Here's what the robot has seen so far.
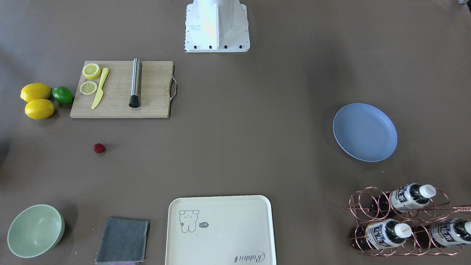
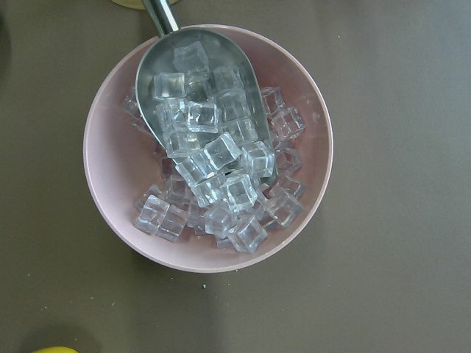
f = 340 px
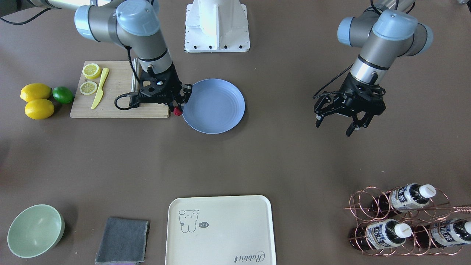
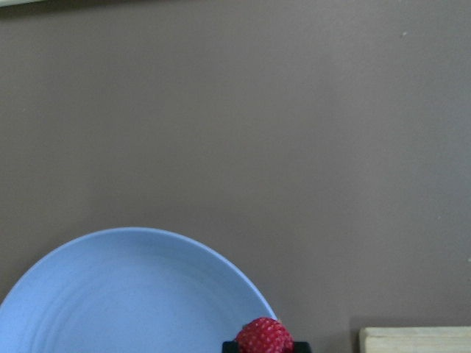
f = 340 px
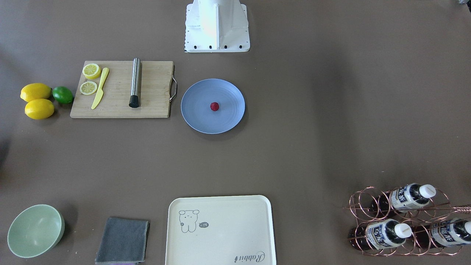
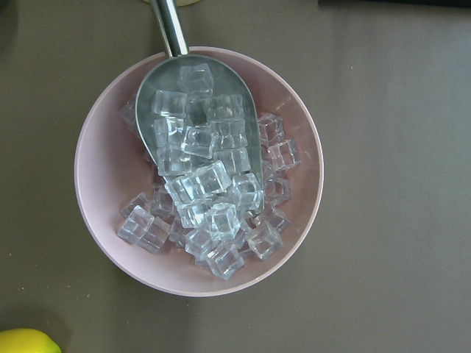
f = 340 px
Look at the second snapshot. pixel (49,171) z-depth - 373 millimetres
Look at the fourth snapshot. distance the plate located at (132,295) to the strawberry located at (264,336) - 151 millimetres
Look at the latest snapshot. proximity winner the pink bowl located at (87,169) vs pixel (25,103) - the pink bowl located at (87,169)
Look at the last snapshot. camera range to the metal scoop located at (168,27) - 248 millimetres
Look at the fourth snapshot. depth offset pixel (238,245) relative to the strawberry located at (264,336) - 118 millimetres
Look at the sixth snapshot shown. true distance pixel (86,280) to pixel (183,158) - 196 millimetres
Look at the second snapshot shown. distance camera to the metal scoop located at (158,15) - 257 millimetres
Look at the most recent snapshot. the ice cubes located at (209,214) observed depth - 280 millimetres
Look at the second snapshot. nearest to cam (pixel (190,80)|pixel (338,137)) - pixel (190,80)
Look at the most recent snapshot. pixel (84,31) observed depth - 373 millimetres
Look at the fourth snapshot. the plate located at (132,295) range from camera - 261 millimetres
